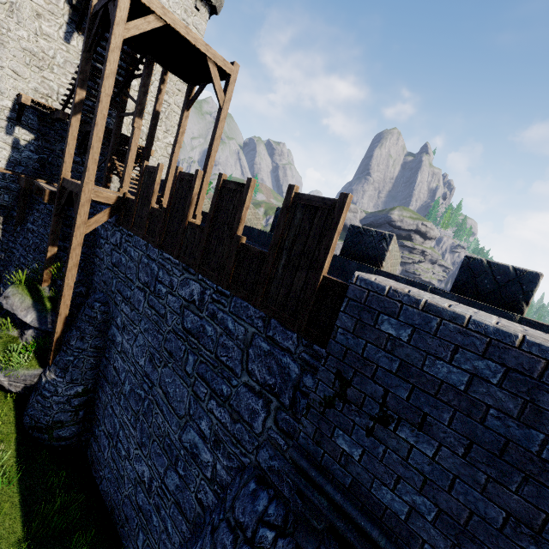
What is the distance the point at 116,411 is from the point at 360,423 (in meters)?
8.26

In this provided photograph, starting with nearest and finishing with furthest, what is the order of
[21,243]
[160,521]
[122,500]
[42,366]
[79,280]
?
[160,521]
[122,500]
[42,366]
[79,280]
[21,243]

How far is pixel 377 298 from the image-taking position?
3.14m

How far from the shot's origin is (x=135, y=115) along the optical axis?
1116cm

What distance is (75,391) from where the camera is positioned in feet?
29.8

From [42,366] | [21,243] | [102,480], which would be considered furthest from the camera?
[21,243]

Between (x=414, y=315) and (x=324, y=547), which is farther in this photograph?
(x=324, y=547)

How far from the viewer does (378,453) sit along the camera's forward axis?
300 centimetres

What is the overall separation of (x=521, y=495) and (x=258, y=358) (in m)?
3.50

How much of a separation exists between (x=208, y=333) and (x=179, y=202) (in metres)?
3.38

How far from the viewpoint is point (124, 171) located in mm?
11656

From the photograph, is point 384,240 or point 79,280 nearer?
point 384,240

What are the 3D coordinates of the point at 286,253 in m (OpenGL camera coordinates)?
(0.21, 0.35, -4.59)

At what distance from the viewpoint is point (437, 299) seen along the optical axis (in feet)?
9.27

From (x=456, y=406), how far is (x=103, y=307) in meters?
10.1

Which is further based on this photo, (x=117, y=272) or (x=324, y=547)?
(x=117, y=272)

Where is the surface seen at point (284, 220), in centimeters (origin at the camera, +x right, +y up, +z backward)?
(17, 90, -462)

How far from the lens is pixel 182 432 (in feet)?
20.2

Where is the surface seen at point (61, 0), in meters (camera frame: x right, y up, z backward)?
(-10.49, 13.49, -13.51)

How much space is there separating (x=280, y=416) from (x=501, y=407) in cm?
303

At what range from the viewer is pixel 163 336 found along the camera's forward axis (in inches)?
275

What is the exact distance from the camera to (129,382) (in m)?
8.02

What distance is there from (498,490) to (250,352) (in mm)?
3569
